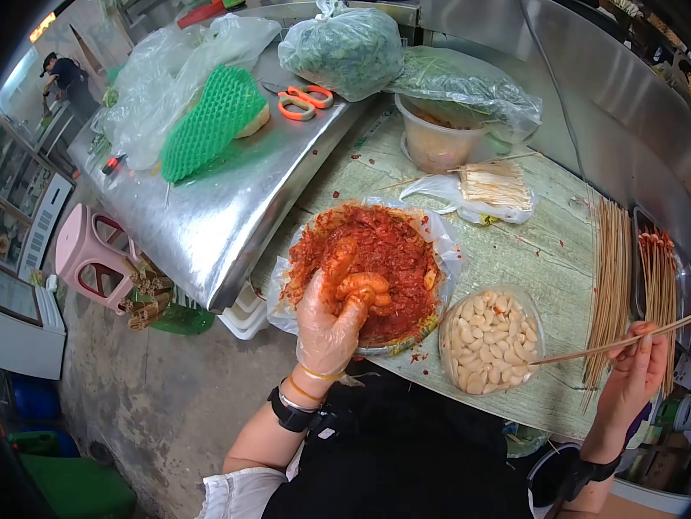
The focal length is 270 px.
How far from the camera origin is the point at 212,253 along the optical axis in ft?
1.046

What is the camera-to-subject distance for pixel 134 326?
2.054 ft

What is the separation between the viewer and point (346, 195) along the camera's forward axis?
0.463 m

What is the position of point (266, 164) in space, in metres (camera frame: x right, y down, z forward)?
(-0.116, -0.137, 0.356)

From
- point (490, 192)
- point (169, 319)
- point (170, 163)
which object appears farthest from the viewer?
point (169, 319)

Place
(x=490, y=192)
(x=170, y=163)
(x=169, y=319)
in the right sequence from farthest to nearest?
(x=169, y=319) → (x=490, y=192) → (x=170, y=163)

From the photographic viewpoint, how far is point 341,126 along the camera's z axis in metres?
0.418

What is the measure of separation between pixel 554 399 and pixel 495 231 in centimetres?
32.2

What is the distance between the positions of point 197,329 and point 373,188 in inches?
36.78

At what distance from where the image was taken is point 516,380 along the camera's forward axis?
27.1 centimetres

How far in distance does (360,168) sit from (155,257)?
38.8 centimetres

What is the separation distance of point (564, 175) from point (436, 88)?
1.295 feet

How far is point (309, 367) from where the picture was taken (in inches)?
10.45

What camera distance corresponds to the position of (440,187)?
0.427 meters

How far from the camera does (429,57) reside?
326 mm

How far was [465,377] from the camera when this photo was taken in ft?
0.933

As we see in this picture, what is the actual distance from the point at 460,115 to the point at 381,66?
0.138 metres

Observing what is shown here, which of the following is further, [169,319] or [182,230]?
[169,319]

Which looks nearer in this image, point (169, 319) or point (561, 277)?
point (561, 277)

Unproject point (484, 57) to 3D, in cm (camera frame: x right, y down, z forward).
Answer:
(27.0, -40.9, 36.5)

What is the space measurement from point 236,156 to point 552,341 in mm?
602

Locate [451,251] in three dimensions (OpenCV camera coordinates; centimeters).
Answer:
(13.0, -1.0, 30.8)
